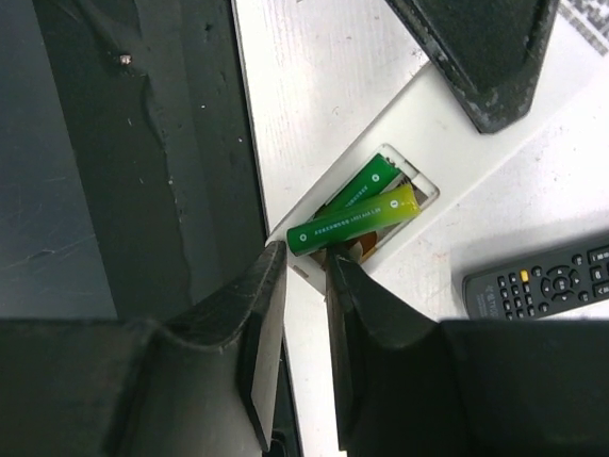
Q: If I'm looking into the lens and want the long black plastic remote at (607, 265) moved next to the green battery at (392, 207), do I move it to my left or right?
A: right
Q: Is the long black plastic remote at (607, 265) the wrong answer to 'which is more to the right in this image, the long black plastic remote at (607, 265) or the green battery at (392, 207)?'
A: no
